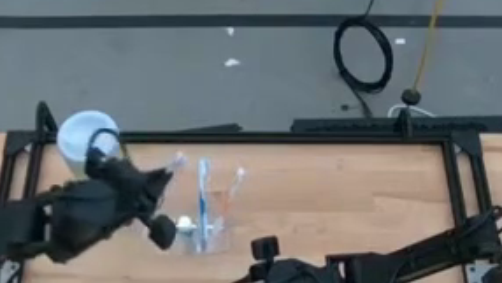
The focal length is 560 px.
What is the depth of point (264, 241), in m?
0.879
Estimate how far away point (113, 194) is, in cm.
76.8
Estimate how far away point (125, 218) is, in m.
0.801
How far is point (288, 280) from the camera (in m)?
0.779
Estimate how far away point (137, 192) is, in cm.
77.0
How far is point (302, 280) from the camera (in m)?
0.769
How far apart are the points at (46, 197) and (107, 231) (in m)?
0.095
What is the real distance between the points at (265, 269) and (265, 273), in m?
0.006
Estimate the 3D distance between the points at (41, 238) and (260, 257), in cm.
33.3
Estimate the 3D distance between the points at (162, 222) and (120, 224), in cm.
6.2
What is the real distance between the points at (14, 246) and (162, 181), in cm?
23.5
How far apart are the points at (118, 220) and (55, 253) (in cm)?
9.7
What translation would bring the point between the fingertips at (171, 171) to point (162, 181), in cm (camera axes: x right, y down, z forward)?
-1.0, 1.8, -2.6
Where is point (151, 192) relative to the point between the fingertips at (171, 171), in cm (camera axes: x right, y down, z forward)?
-2.1, 3.6, -6.3
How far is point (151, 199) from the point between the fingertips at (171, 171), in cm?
7.9
